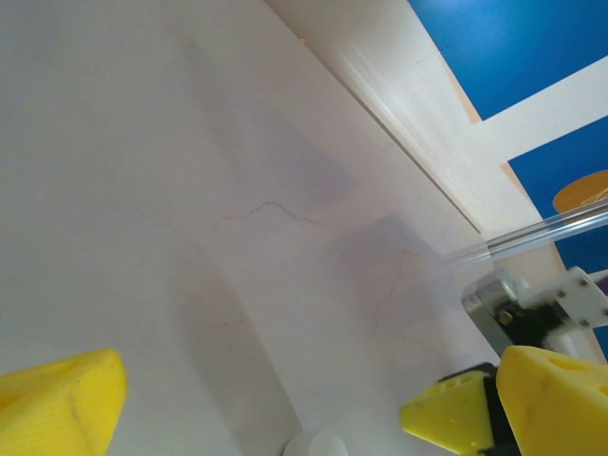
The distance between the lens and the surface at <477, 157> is 70 cm.
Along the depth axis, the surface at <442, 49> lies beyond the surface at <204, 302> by 32 cm.
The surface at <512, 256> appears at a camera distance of 91 cm.
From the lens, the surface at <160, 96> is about 25 cm away.
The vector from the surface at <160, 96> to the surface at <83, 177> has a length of 9 cm.
